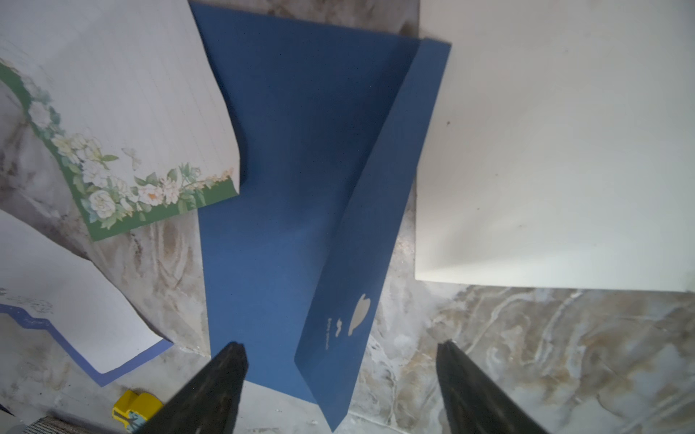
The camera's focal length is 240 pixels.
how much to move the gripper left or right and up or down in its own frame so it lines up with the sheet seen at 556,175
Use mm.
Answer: Move the gripper 83 mm right and 58 mm up.
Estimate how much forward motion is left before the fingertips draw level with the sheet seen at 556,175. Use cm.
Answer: Estimated 3 cm.
